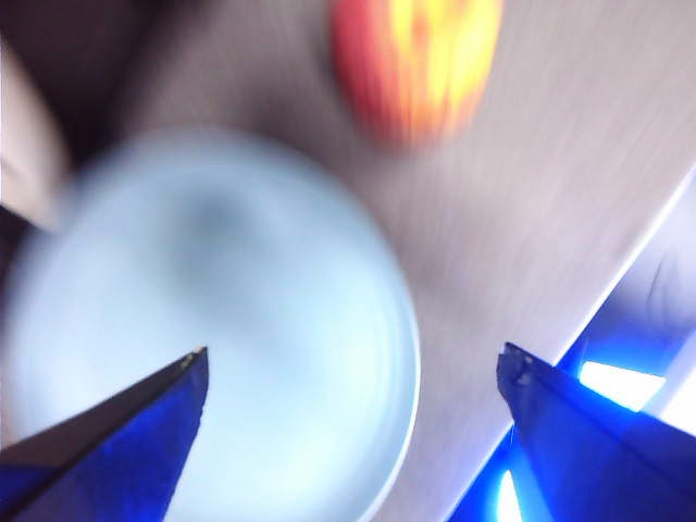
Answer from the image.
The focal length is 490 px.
### How far must the jaws travel forward to reach the level of the plate at (219, 327), in cm? Tell me briefly.
About 10.3 centimeters, forward only.

### how far till the fingertips are even with the apple at (419, 60)
(Unit: cm) Tell me briefly.
I'd say 8.9 centimeters.

### pointing at the apple at (419, 60): required horizontal and vertical move
(Unit: cm) Tell me briefly.
Go 2.4 centimeters to the right and 7.7 centimeters up.

### so is the plate at (219, 327) left of the tool tip or what
Yes

